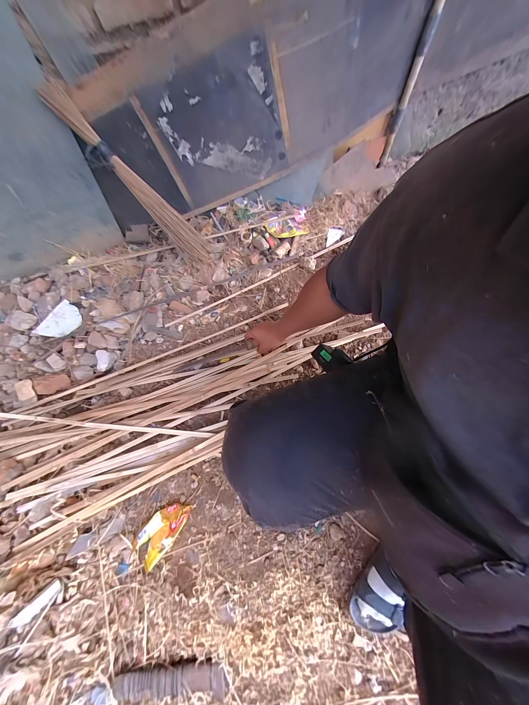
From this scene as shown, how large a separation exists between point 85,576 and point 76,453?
29.3cm

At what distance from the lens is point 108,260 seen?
0.966 meters

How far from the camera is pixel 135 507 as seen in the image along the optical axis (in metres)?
0.645

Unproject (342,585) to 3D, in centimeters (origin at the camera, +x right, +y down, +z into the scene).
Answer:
(18.7, 55.9, 55.7)

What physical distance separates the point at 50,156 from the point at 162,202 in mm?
352

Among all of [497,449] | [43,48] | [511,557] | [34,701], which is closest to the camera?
[511,557]

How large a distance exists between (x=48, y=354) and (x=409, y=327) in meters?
1.062

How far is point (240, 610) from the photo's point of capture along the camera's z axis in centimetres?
54.6

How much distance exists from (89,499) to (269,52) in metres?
1.454

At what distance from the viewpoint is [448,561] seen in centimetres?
19.4

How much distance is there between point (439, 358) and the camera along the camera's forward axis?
9.02 inches

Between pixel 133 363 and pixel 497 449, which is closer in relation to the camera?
pixel 497 449

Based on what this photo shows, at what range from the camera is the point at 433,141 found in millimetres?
1091

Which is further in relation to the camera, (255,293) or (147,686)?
(255,293)

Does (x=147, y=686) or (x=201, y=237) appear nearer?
(x=147, y=686)

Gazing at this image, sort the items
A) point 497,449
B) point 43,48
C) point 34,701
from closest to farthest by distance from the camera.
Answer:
1. point 497,449
2. point 34,701
3. point 43,48

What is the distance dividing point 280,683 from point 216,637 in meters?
0.159

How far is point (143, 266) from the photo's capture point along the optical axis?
0.976 metres

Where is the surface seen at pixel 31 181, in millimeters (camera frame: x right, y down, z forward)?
(-788, -579, 785)

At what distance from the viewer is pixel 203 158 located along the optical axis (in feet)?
2.842

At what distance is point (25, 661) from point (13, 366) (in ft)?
2.540

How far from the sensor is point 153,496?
2.139 feet

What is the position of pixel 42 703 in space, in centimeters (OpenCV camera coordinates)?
(-46.8, 73.7, 48.8)
